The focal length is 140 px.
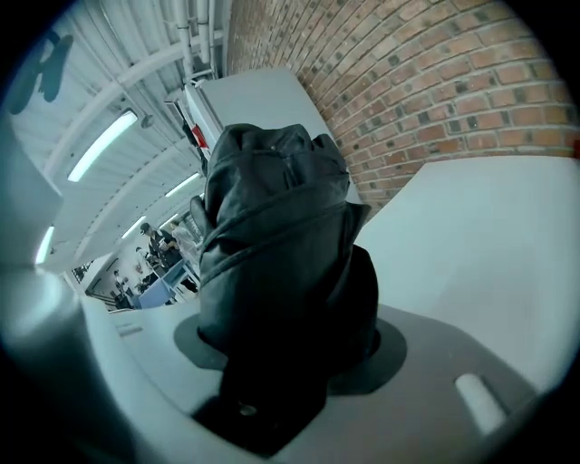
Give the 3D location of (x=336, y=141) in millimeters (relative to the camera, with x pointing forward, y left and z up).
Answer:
(706, -271, 503)

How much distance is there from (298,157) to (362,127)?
2.298 ft

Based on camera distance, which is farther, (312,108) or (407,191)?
(312,108)

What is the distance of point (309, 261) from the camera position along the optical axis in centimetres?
8.2

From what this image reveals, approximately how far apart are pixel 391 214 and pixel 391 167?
0.43m

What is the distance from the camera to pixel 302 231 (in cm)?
8.0

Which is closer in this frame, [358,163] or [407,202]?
[407,202]

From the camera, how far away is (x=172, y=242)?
204.5cm

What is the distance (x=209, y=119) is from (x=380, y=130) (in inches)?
28.15

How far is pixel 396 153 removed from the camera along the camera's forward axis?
18.48 inches

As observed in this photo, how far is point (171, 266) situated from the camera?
1889 mm

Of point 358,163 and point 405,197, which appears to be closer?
point 405,197

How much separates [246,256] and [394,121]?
701 millimetres

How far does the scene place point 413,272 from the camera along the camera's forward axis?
145 millimetres

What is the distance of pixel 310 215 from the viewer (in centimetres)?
8.3

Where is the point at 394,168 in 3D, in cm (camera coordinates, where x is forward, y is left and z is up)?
(51.8, -48.6, 27.6)

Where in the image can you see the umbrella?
(273, 246)

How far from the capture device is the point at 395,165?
0.51m
